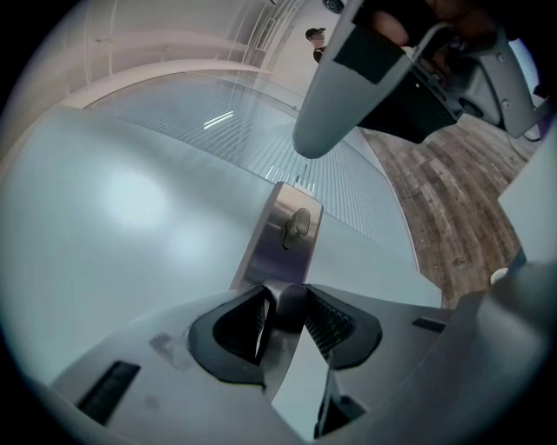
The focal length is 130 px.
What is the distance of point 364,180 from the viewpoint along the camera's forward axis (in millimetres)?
725

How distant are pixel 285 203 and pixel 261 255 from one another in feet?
0.184

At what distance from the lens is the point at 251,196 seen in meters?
0.321

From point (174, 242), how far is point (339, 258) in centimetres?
38.9

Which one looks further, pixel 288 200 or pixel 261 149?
pixel 261 149

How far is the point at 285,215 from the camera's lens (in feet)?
0.429

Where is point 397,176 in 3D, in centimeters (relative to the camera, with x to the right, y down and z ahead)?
(114.2, -44.6, 100.0)

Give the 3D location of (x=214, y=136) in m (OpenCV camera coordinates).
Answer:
(-0.222, -0.285, 0.370)

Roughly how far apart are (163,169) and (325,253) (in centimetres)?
45.8

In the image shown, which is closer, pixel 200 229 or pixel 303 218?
pixel 303 218

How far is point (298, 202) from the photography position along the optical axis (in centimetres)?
13.7

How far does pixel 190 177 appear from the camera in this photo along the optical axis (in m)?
0.270

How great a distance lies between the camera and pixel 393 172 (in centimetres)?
105.5

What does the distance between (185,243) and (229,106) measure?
69.0 cm

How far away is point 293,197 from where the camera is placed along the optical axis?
0.450 ft

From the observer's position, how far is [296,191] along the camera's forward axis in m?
0.140

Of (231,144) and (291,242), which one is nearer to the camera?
(291,242)

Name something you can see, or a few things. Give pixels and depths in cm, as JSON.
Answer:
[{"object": "door handle", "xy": [293, 309], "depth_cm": 8.1}]
